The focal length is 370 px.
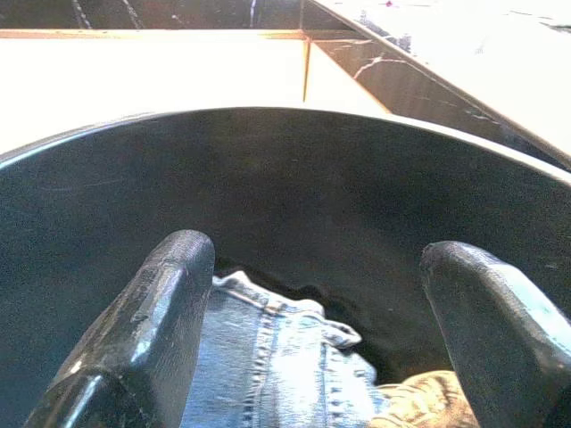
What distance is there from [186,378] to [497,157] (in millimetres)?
195

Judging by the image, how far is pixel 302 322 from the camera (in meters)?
0.284

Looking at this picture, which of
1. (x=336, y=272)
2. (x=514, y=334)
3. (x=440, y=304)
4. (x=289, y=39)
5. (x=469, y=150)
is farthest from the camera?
(x=289, y=39)

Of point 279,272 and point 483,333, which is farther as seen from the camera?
point 279,272

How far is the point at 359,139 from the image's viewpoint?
0.761 feet

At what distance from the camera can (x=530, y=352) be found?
61mm

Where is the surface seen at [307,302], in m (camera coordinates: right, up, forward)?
(0.015, -0.071, 0.293)

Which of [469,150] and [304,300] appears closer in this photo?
[469,150]

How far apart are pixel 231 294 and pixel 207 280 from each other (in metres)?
0.198

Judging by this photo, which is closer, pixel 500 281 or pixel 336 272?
pixel 500 281

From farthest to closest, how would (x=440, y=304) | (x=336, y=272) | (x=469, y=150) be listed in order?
1. (x=336, y=272)
2. (x=469, y=150)
3. (x=440, y=304)

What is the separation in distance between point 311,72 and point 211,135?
98.8 cm

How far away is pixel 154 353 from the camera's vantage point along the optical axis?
60 mm

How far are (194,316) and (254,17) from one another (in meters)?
1.113

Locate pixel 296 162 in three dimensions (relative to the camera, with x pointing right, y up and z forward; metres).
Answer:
(0.006, 0.035, 0.248)

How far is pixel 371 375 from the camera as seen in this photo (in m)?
0.272

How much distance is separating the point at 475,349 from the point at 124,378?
6.9 cm

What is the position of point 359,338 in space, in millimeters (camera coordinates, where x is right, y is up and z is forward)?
(56, -98, 286)

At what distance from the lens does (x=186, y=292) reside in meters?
0.073

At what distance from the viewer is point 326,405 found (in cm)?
24.0

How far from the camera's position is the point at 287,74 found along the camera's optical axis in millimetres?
1165

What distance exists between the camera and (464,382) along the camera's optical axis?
8.2 centimetres
